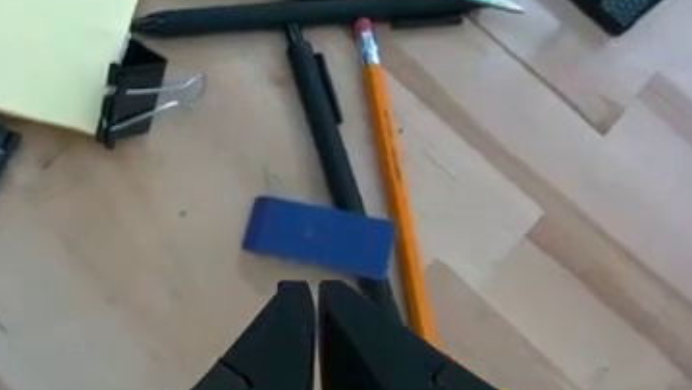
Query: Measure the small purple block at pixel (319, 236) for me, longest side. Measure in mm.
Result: It comes to about 51 millimeters.
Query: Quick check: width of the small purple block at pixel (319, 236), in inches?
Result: It's about 0.8 inches across.
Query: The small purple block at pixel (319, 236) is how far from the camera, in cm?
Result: 21.5 centimeters or so.
